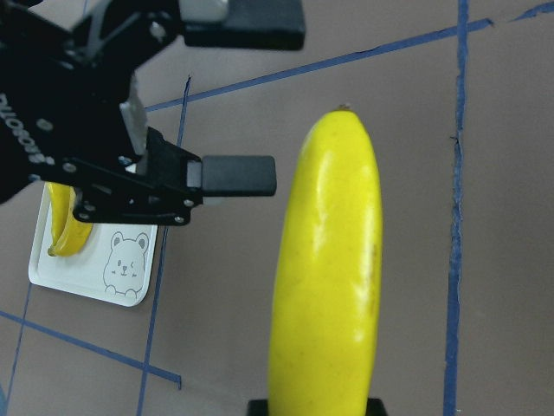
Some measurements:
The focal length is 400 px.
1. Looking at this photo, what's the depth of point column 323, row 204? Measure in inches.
5.1 inches
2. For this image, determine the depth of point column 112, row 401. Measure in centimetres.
58.7 centimetres
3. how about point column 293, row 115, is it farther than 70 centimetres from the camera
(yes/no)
no
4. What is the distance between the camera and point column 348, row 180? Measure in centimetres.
13.2 centimetres
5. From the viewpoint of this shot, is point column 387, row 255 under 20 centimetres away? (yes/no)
no
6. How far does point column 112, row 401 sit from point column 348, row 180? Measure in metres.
0.603 metres
